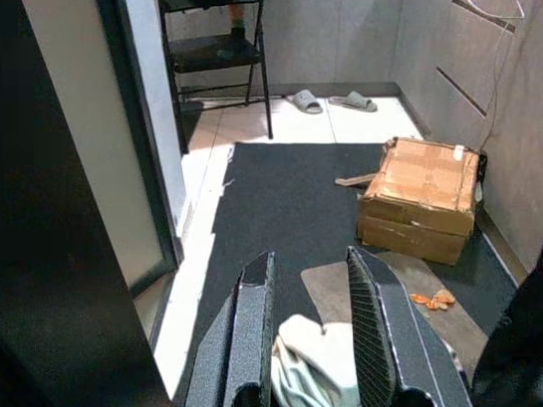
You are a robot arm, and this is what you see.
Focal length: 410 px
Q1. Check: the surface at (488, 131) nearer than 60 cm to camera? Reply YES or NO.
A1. NO

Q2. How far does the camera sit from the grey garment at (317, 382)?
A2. roughly 35.8 cm

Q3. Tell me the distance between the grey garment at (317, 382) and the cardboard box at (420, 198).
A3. roughly 84.6 cm

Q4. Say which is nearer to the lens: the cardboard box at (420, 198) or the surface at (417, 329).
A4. the surface at (417, 329)

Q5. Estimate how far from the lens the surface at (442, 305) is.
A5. roughly 104.4 cm

